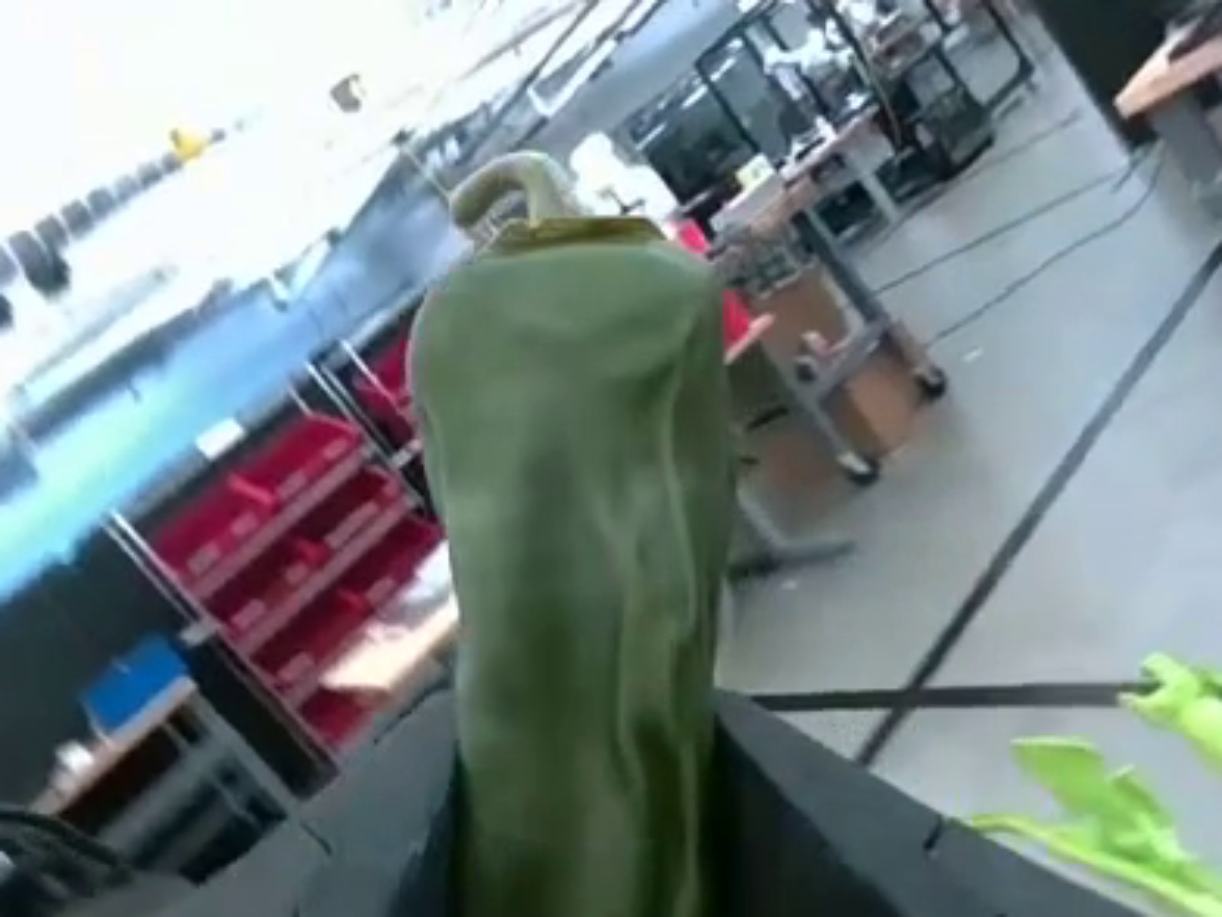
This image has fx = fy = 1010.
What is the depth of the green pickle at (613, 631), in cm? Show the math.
Real size ≈ 2.5 cm
Endpoints: (459, 641), (717, 625)
Apparent size = √((717 - 459)² + (641 - 625)²) = 258 px
Depth = focal length × real size / apparent size = 1010 × 2.5 / 258 = 9.8 cm
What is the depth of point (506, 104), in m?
5.41
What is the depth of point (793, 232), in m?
3.67
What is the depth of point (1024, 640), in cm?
224.4
